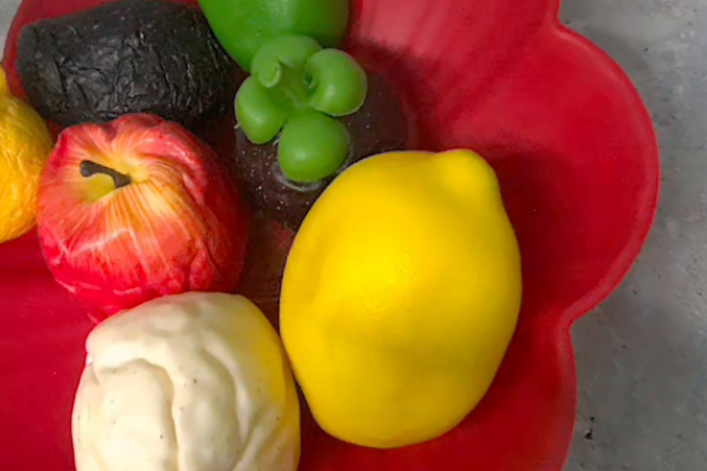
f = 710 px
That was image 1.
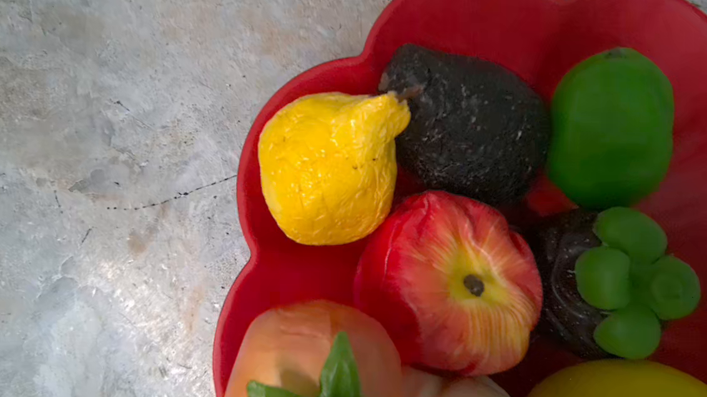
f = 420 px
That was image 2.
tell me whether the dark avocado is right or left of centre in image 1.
left
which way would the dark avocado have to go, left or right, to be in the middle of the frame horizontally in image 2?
left
